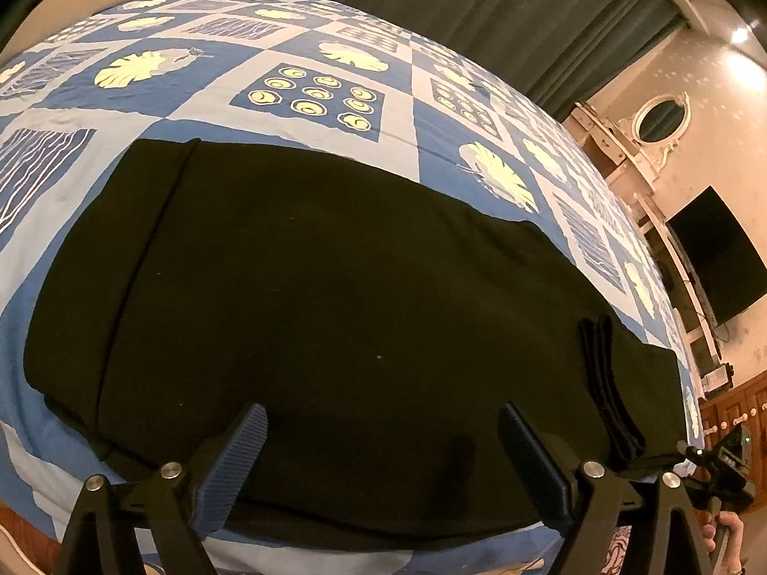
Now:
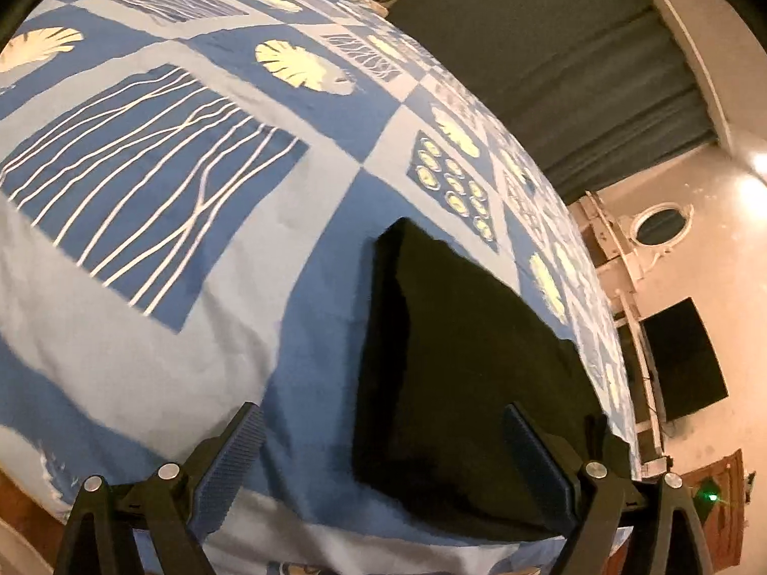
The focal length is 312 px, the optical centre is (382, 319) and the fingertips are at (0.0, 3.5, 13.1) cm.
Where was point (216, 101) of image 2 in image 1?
[39, 138]
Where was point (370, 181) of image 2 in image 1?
[167, 126]
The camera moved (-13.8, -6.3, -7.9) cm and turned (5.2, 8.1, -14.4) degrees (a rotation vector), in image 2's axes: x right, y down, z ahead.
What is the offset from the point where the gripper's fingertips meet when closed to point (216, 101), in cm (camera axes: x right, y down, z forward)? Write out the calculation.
Same point in image 1: (39, 138)
Lens distortion: too large to triangulate
Depth by eye ≈ 15.2 cm
Right of the camera ≈ -11.4 cm
Down from the camera ≈ -14.9 cm
From the fingertips = (right, down, depth) - fingertips = (-11.4, -14.9, 15.2) - (0.0, 3.5, 13.1) = (-11.4, -18.4, 2.1) cm
Between the fingers? no
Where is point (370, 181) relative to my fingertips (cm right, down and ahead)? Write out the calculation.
Same point in image 1: (167, 126)
Lens distortion: too large to triangulate
Depth by eye ≈ 23.2 cm
Right of the camera ≈ -1.0 cm
Down from the camera ≈ -11.0 cm
From the fingertips = (right, down, depth) - fingertips = (-1.0, -11.0, 23.2) - (0.0, 3.5, 13.1) = (-1.0, -14.5, 10.1) cm
Between the fingers? no
